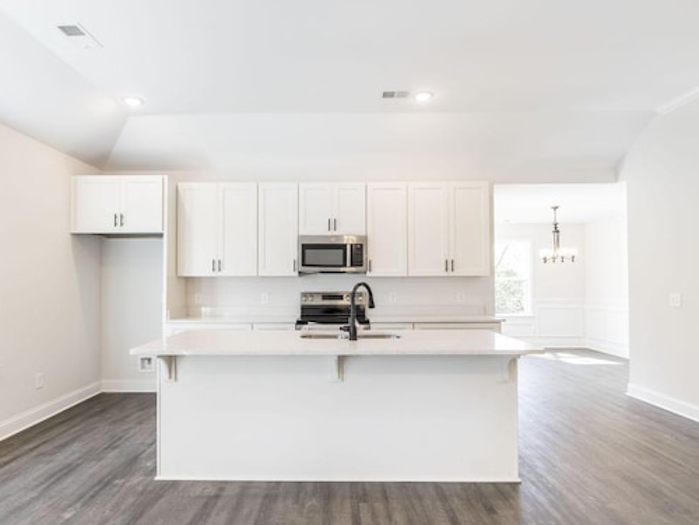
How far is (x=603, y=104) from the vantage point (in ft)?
13.6

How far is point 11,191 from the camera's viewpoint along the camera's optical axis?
3.48 meters

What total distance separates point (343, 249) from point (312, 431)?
2265 mm

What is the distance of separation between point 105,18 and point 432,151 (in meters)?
3.40

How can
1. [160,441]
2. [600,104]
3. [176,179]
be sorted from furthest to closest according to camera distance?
[176,179] → [600,104] → [160,441]

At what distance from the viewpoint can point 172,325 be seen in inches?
169

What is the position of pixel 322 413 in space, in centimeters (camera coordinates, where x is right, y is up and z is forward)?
(-18, -97, 269)

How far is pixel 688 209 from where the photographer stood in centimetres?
408

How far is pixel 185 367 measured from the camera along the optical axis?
2.64m

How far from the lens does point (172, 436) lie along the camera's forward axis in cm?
265

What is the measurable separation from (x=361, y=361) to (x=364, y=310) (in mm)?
2147

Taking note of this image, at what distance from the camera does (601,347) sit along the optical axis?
7637 mm

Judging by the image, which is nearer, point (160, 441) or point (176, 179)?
point (160, 441)

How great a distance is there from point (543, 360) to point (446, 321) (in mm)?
3127

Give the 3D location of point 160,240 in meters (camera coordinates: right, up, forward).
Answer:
(-2.22, 0.26, 4.82)

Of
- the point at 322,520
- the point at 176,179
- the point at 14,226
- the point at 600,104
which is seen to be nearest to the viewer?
the point at 322,520

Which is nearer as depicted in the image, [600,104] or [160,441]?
[160,441]

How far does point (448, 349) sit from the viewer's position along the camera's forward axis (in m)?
2.45

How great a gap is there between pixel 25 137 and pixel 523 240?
7755mm

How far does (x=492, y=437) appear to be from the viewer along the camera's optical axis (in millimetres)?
2714

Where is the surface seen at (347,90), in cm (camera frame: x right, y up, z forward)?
(-3, 147, 366)

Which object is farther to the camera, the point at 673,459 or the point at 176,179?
the point at 176,179

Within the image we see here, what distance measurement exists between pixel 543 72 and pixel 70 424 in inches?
196
